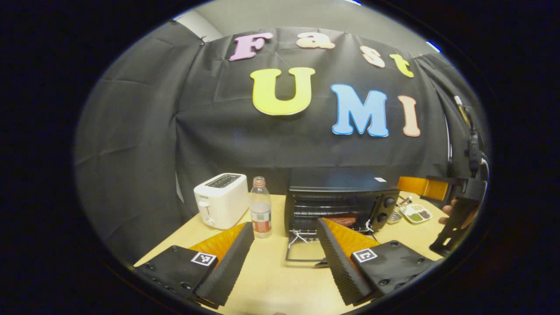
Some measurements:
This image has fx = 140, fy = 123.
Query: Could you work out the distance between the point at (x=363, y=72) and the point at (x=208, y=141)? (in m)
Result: 1.061
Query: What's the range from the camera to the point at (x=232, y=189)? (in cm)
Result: 45.9
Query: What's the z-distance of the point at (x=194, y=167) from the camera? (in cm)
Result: 75.9
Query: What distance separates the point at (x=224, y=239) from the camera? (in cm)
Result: 9.7
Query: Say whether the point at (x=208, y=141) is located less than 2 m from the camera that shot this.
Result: yes
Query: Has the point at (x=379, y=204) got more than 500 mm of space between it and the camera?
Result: no
